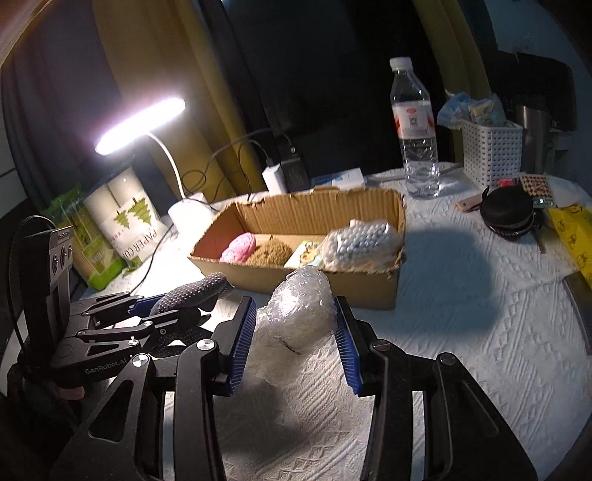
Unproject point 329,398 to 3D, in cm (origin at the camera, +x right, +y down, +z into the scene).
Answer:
(3.1, 13.1, 15.6)

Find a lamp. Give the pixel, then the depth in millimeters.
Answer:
(141, 125), 252 millimeters

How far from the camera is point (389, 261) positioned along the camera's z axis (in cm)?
18.0

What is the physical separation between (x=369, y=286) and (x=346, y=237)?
4.6 centimetres

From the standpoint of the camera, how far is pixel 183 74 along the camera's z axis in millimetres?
422

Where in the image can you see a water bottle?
(415,128)

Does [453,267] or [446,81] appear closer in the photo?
[453,267]

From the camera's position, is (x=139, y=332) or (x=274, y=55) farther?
(x=274, y=55)

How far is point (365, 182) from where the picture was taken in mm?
403

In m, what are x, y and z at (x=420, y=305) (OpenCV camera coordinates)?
(0.127, 0.063, 0.193)

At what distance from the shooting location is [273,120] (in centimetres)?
72.6

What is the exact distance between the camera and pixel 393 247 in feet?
0.58

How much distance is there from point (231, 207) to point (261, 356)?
0.29 meters

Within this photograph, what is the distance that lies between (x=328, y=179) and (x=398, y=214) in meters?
0.22

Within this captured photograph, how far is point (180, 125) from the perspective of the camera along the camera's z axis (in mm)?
490

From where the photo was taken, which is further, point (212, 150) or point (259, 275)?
point (212, 150)

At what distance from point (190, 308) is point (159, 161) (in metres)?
0.56

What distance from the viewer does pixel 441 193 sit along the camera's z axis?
31.7 cm

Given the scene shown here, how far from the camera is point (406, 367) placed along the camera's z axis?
0.06m
